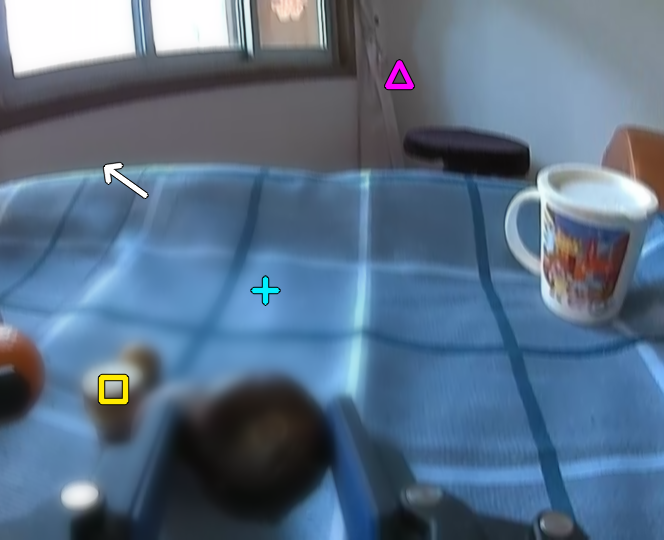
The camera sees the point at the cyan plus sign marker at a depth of 34 centimeters.
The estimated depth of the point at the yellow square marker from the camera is 20 centimeters.
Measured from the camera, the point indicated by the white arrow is 133 centimeters away.
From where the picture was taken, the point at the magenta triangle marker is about 253 centimeters away.
